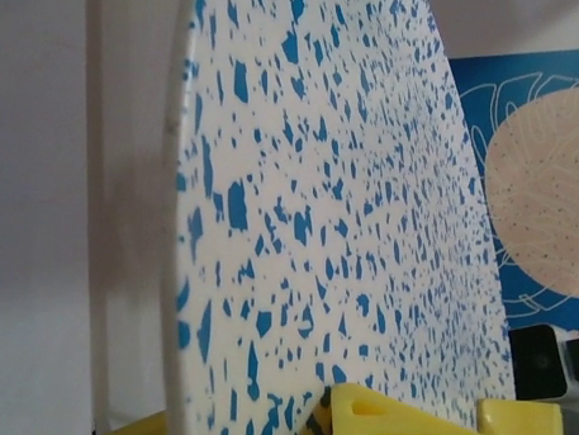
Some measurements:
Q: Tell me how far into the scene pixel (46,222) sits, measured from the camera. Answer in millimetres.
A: It's 462 millimetres away.
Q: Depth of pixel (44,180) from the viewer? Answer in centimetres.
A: It's about 46 centimetres away.
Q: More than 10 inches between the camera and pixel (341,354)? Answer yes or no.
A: No
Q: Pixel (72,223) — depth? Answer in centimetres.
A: Roughly 51 centimetres.
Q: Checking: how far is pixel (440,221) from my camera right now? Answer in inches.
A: 8 inches or so.
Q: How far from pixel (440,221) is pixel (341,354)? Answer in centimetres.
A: It's about 12 centimetres.
